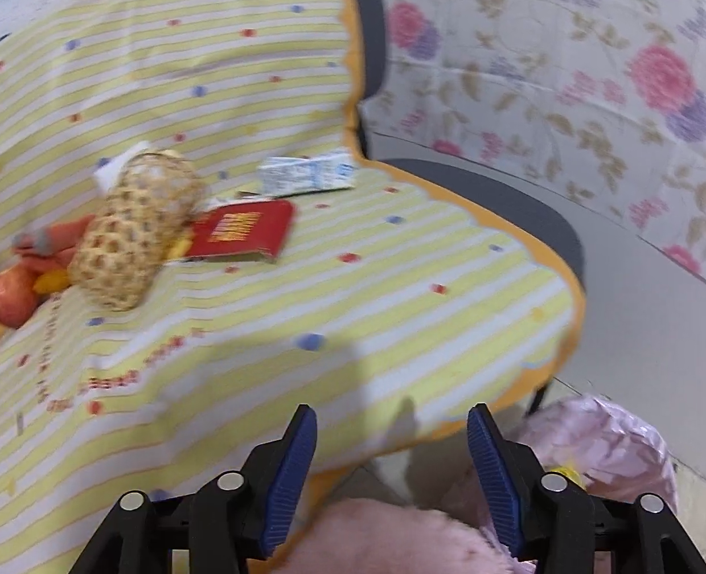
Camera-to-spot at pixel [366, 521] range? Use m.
0.158 m

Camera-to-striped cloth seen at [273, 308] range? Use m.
0.236 m

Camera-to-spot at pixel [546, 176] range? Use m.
0.538 m

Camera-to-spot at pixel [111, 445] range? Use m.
0.150 m

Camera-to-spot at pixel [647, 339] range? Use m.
0.487 m

